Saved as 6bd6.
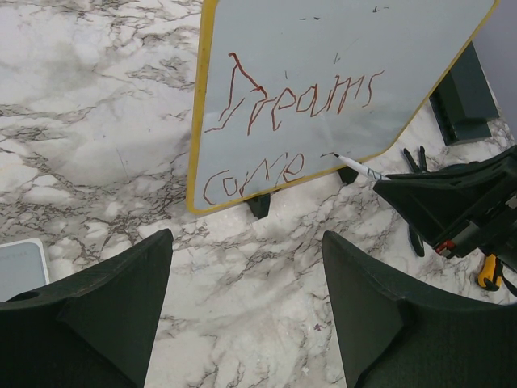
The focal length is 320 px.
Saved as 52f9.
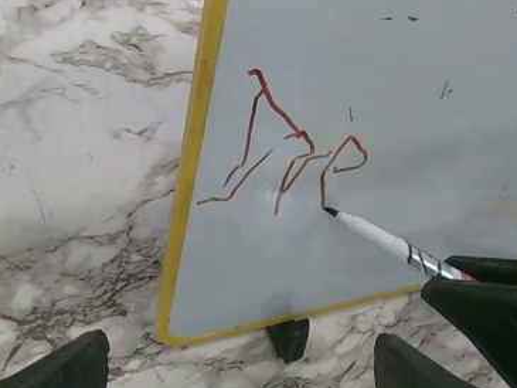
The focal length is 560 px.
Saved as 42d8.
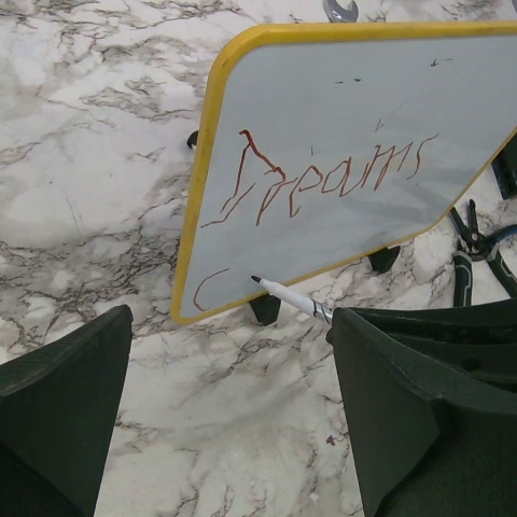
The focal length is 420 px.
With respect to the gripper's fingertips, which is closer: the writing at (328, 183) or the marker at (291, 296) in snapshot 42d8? marker
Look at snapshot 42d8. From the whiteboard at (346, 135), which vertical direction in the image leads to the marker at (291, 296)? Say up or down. down
